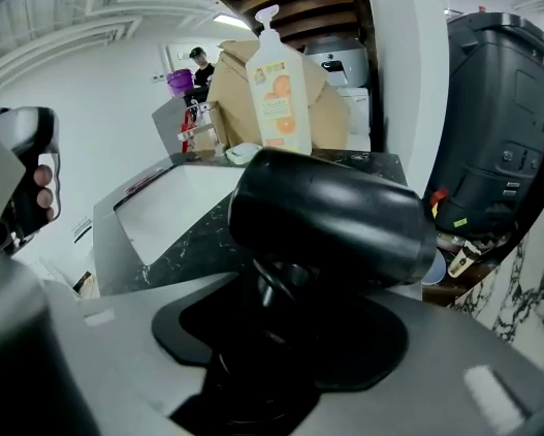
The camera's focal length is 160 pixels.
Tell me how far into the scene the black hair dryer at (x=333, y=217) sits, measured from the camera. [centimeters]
6.2
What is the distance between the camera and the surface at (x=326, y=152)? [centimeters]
33.1
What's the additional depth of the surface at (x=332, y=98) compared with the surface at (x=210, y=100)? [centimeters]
7.8
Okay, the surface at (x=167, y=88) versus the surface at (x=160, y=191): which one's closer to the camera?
surface at (x=160, y=191)
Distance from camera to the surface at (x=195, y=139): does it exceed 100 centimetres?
No
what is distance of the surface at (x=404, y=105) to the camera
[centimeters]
44.7
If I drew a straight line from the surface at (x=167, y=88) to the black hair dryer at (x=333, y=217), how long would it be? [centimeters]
296.4
